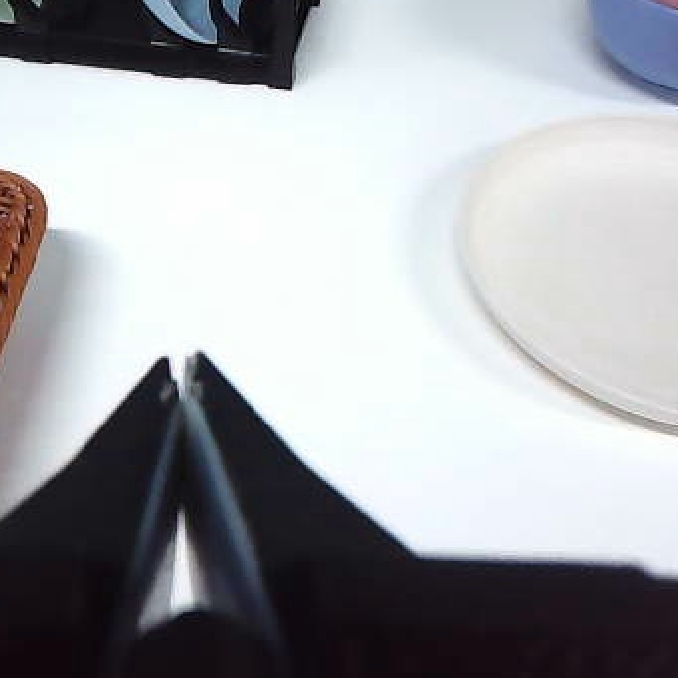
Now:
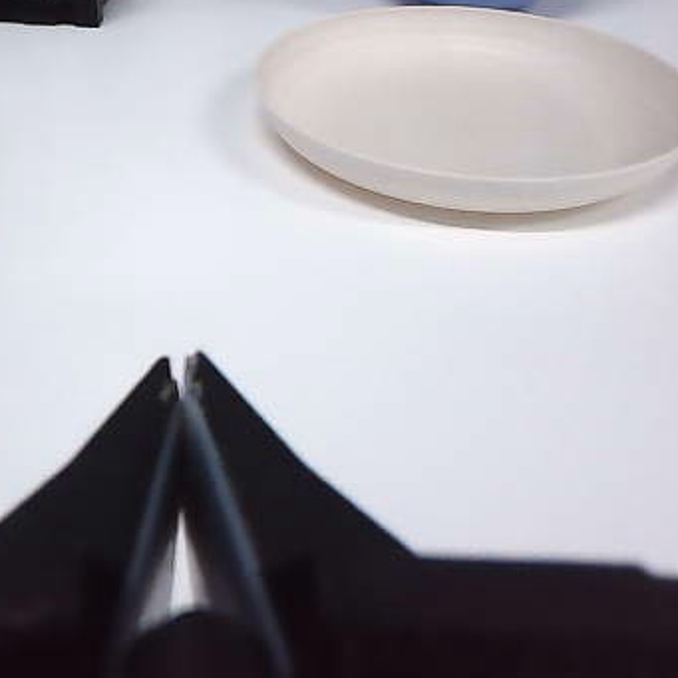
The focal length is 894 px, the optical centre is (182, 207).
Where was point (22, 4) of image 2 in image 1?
[218, 63]
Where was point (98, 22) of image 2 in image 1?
[291, 84]
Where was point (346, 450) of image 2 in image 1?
out of view
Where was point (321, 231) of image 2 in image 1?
[518, 419]
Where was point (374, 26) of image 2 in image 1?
[581, 135]
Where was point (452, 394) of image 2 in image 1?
hidden
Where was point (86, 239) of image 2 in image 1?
[296, 407]
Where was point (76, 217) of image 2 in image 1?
[286, 376]
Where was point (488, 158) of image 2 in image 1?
out of view
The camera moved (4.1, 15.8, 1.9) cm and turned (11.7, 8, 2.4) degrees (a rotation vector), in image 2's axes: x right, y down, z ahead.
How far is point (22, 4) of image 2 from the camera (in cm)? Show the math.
In image 1: (218, 63)
Lens distortion: small
Corrected for the turn = (218, 63) rotated by (-11.7, -8, -2.4) degrees = (91, 248)
Shift in y = 248 − 4 = 244 px
Pixels from centre = 248 − 207 = 41 px
Depth = (focal length × move down − pixels from centre × move ahead) ÷ shift = (894 × 15.8 − 41 × 1.9) ÷ 244 = (14125.2 − 77.9) ÷ 244 = 14047.3 ÷ 244 = 57.6 cm
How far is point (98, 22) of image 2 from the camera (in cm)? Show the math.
In image 1: (291, 84)
Lens distortion: small
Corrected for the turn = (291, 84) rotated by (-11.7, -8, -2.4) degrees = (164, 266)
Shift in y = 266 − 22 = 244 px
Pixels from centre = 266 − 207 = 59 px
Depth = (focal length × move down − pixels from centre × move ahead) ÷ shift = (894 × 15.8 − 59 × 1.9) ÷ 244 = (14125.2 − 112.1) ÷ 244 = 14013.1 ÷ 244 = 57.4 cm
